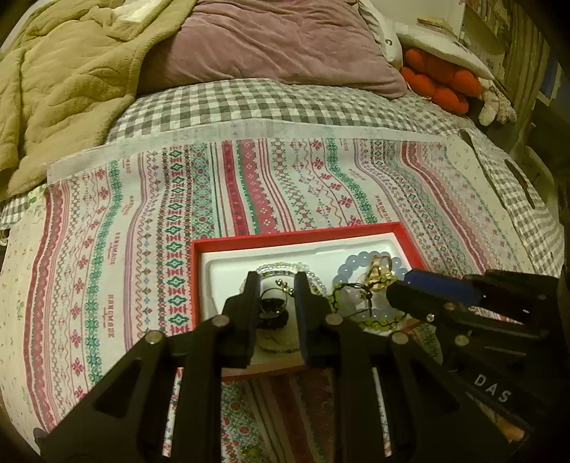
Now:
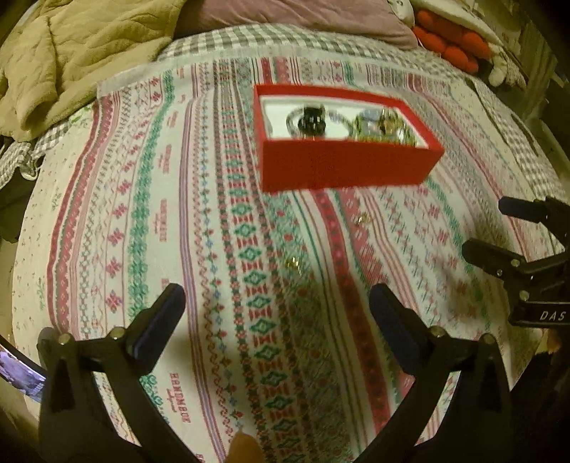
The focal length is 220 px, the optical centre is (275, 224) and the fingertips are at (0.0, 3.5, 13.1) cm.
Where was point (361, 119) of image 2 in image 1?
[338, 288]
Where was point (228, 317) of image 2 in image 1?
out of view
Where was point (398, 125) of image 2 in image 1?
[391, 285]
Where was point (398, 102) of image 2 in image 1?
[391, 225]
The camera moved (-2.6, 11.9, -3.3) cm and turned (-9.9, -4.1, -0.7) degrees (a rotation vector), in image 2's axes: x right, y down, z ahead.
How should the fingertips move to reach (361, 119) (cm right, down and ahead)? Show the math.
Same point in image 1: (338, 288)
Lens distortion: too large to triangulate
Depth by eye ~ 17.8 cm
Right of the camera ~ 8.0 cm
Down from the camera ~ -9.9 cm
From the fingertips = (right, down, depth) - fingertips = (8.0, -9.9, 17.8) - (0.0, 3.5, 13.1) = (8.0, -13.4, 4.7) cm
Between the fingers? no
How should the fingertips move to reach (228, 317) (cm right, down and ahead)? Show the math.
Same point in image 1: out of view, so can't triangulate
Depth by eye ~ 13.6 cm
Right of the camera ~ -3.2 cm
Down from the camera ~ 6.2 cm
From the fingertips = (right, down, depth) - fingertips = (-3.2, 6.2, 13.6) - (0.0, 3.5, 13.1) = (-3.2, 2.7, 0.5) cm
Between the fingers? no
